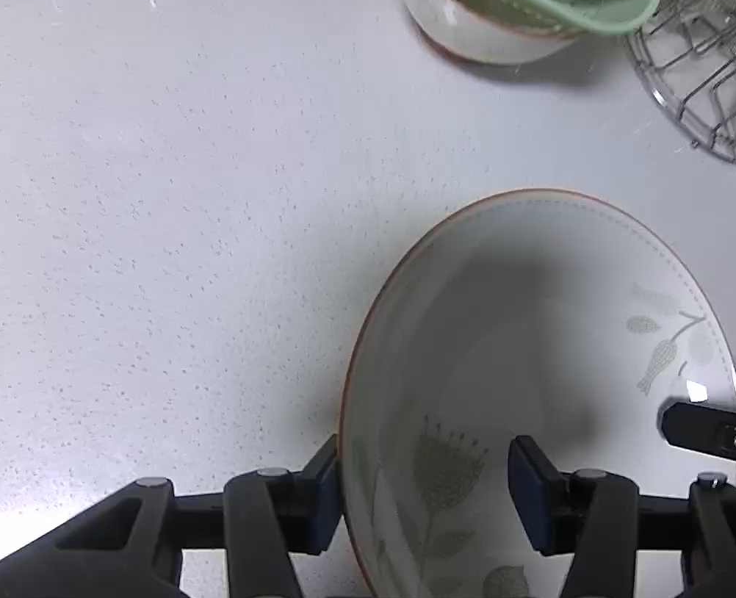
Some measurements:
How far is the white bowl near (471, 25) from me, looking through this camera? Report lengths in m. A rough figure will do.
0.24 m
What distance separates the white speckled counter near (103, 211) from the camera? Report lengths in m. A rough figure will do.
0.23 m
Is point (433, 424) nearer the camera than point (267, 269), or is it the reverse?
Point (433, 424)
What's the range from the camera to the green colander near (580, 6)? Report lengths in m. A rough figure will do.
0.23 m
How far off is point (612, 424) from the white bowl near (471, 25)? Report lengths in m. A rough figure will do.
0.19 m
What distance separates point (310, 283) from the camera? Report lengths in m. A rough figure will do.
0.25 m
